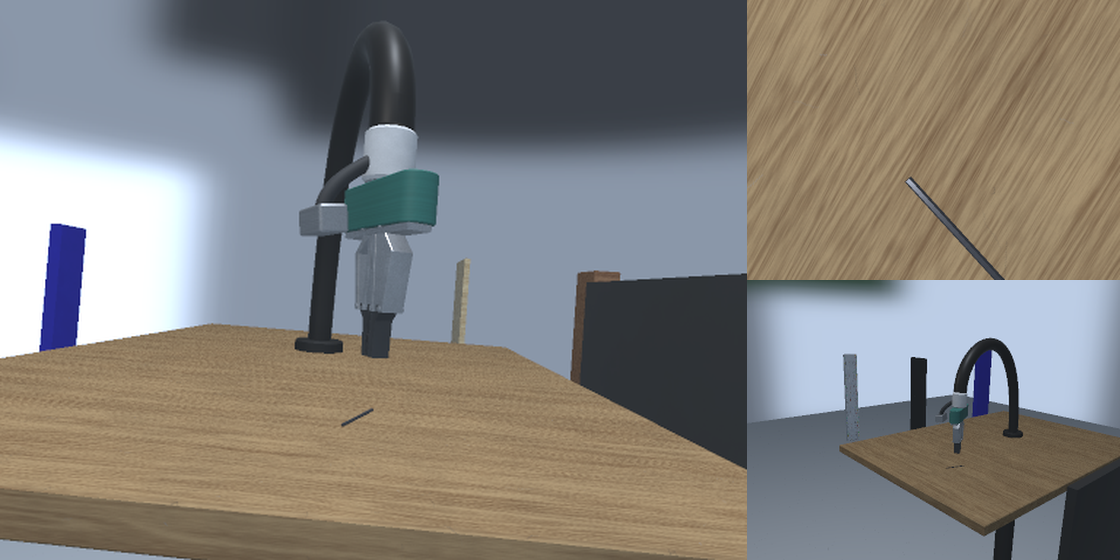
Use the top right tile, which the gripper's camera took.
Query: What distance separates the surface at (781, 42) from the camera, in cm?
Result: Maybe 16.1 cm.
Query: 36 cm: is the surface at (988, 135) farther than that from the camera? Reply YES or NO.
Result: NO
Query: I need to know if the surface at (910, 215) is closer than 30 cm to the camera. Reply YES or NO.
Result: YES
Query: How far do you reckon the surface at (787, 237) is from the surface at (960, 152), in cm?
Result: Looks like 7.3 cm.
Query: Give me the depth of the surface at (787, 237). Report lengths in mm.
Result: Estimated at 165 mm.
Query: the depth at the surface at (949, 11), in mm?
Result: Somewhere near 158 mm.
